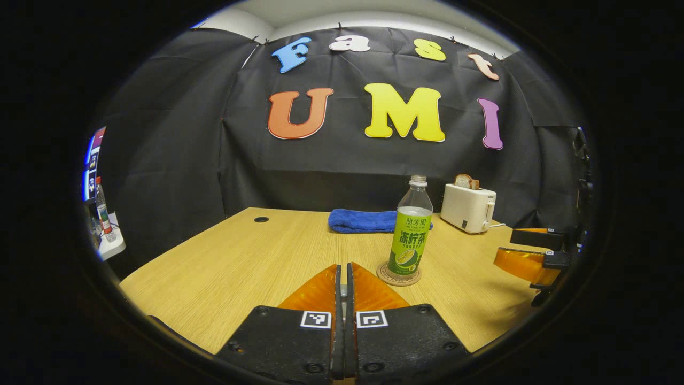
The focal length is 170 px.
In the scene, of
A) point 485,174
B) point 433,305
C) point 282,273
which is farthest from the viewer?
point 485,174

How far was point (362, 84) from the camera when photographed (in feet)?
1.903

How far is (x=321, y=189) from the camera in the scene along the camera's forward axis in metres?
0.651

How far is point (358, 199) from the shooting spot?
0.642 metres

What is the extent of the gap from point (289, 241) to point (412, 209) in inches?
12.20

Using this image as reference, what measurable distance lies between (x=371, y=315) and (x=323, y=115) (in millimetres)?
717

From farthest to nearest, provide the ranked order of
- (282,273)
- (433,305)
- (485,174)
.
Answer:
(485,174)
(282,273)
(433,305)

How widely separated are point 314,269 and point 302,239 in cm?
13.7

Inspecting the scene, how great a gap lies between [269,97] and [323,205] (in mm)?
647

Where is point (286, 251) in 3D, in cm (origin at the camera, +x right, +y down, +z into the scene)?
(-12.5, 14.3, 35.5)

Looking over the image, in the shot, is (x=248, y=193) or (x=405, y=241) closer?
(x=405, y=241)

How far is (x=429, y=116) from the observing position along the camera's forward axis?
55.1cm

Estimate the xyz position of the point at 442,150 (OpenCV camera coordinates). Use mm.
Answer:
(394, -199, 563)

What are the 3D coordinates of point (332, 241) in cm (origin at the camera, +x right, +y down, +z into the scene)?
(-2.3, 13.2, 41.8)

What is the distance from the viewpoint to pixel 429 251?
0.352 metres

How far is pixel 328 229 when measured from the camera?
19.64 inches

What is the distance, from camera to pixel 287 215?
23.80 inches

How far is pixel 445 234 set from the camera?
430mm

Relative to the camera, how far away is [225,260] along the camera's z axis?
27.8 cm

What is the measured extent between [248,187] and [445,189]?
0.814m

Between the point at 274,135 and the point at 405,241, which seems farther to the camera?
the point at 274,135

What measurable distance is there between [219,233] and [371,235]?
445 millimetres

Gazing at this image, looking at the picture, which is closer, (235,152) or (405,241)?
(405,241)
